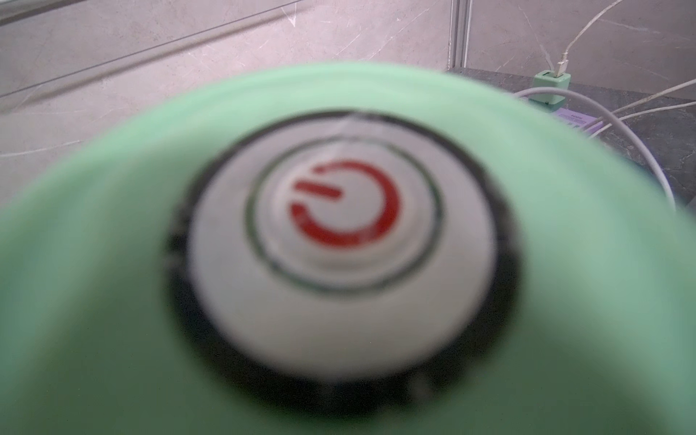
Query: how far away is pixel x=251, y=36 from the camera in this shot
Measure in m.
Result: 0.446 m
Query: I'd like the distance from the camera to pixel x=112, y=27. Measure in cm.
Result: 35.4 cm
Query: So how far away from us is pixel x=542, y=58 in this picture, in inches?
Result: 21.6 in
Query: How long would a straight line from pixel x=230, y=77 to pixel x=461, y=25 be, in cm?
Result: 60.1 cm
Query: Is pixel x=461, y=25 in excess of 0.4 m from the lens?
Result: Yep
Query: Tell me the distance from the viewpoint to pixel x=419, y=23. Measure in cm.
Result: 61.4 cm
